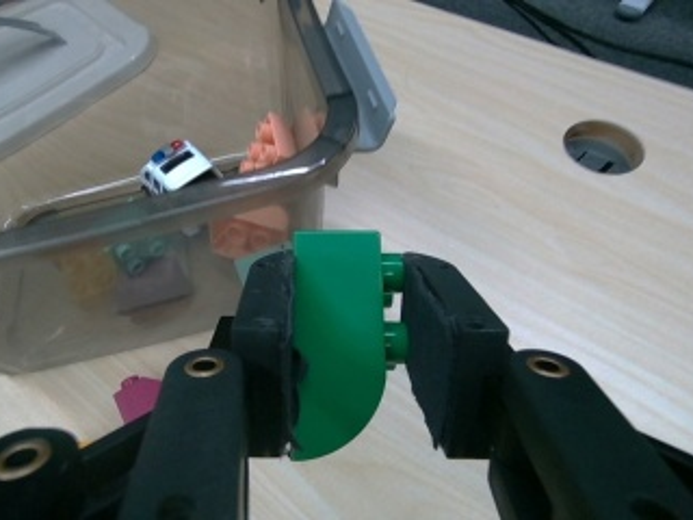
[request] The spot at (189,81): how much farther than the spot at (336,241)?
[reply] Looks like 0.179 m.
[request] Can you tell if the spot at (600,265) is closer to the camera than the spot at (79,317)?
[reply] no
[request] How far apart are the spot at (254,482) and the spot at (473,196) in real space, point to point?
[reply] roughly 0.210 m
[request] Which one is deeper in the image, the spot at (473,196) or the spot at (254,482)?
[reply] The spot at (473,196) is further.
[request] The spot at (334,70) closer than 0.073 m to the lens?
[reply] no
